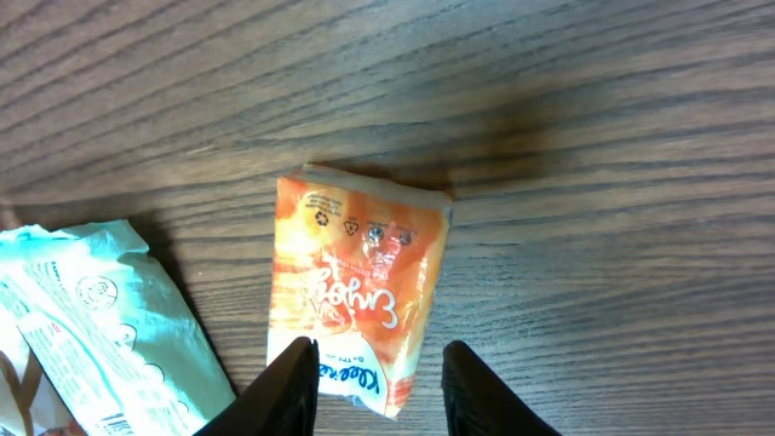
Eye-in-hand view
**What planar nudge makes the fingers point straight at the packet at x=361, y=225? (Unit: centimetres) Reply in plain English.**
You point straight at the packet at x=361, y=225 after moving 0.6 cm left and 2.2 cm up.

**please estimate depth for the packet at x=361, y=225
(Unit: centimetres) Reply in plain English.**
The estimated depth of the packet at x=361, y=225 from the camera is 11.2 cm.

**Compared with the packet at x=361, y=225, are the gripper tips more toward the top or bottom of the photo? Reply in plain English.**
The gripper tips are nearer the bottom of the photo than the packet at x=361, y=225.

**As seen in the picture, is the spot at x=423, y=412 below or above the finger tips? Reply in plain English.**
In the picture, the spot at x=423, y=412 is below the finger tips.

